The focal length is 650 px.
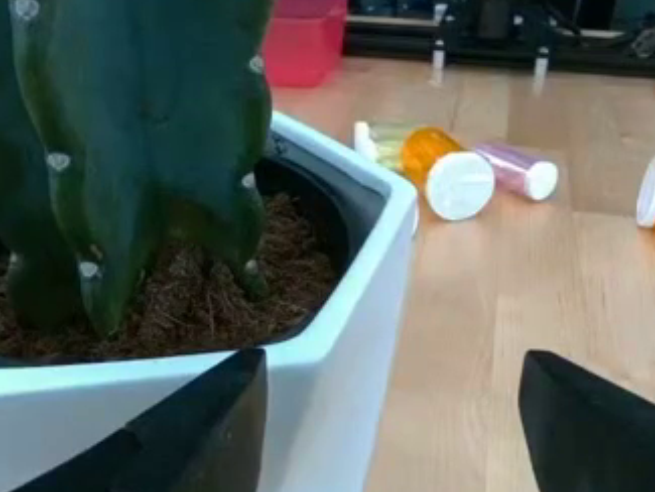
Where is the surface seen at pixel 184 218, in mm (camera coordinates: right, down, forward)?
(-32, -6, 146)

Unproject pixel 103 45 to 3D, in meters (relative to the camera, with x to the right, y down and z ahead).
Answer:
(-0.039, -0.035, 0.115)

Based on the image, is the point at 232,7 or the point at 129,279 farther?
the point at 129,279

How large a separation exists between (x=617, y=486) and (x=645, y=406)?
0.012 meters

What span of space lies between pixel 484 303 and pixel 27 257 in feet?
0.883

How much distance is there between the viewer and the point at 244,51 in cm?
12.4

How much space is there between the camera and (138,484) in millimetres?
63

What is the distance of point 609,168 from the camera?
0.513m

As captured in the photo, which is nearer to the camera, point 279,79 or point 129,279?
point 129,279

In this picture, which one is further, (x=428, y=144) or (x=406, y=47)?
(x=406, y=47)

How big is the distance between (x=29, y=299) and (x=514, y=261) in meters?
0.310

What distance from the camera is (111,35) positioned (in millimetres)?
115

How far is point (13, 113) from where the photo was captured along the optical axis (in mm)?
132

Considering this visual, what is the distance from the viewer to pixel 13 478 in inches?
4.63

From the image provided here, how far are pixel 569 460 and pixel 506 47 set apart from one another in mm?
688

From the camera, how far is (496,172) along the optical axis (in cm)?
48.0

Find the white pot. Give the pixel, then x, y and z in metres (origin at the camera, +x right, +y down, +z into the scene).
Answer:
[150,370], at (-0.030, 0.021, 0.110)

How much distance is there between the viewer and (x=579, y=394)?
0.274 feet
